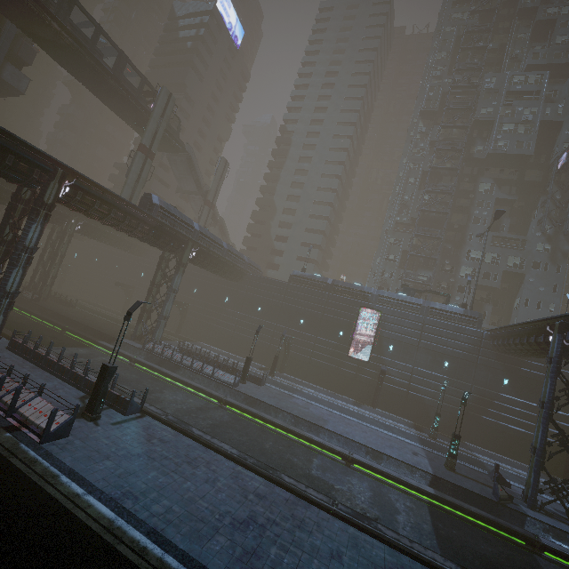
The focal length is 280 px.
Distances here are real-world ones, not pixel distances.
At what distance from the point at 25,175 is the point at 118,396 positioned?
563 inches

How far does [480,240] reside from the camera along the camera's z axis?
153 ft

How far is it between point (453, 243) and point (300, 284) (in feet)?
91.7

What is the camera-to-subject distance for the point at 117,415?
1393 centimetres

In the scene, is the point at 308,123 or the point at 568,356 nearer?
the point at 568,356

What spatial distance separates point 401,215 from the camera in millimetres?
51500

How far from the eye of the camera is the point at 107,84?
31953 millimetres

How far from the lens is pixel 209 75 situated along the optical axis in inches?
2388

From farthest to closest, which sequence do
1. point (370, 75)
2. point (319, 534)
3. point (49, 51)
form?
point (370, 75)
point (49, 51)
point (319, 534)

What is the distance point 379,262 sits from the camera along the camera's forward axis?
5122 centimetres

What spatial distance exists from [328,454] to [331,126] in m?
61.1

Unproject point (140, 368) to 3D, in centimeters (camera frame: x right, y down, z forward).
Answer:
(-1281, 745, 2523)

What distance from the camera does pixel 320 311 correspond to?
125 feet

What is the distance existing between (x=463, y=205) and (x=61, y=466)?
5786cm

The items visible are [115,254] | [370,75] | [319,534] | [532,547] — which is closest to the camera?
[319,534]

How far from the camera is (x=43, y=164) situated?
17.3 meters

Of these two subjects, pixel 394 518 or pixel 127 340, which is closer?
pixel 394 518

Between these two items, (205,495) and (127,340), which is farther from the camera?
(127,340)

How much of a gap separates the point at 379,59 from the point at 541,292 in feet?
193

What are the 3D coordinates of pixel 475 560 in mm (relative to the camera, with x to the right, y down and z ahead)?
(8625, 12485, 12867)

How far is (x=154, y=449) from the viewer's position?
12.0 meters

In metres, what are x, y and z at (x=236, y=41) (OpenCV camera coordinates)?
(-10.97, -56.09, 65.62)

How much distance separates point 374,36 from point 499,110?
32988 mm
